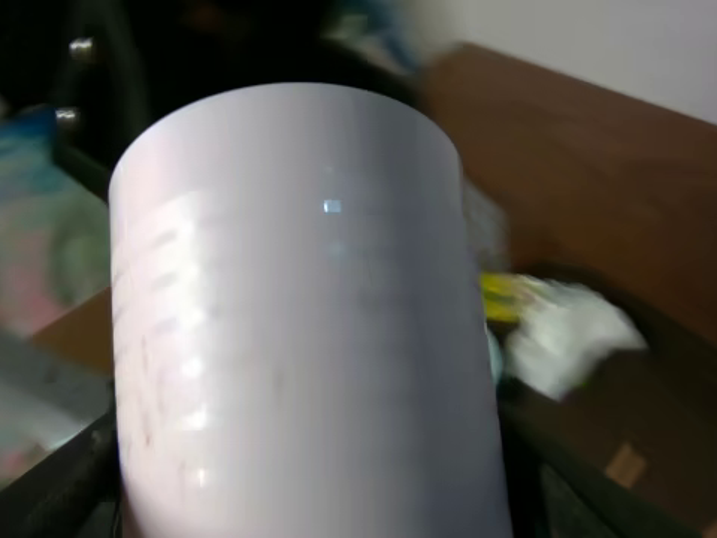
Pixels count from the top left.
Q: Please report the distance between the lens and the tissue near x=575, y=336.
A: The depth is 18.2in.
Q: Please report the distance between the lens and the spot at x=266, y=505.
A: The depth is 2.4in.
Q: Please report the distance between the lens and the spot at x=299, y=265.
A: The depth is 2.7in.
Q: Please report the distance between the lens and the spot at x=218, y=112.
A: The depth is 2.9in.
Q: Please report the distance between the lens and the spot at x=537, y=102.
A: The depth is 30.3in.
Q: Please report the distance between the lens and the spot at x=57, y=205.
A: The depth is 33.9in.
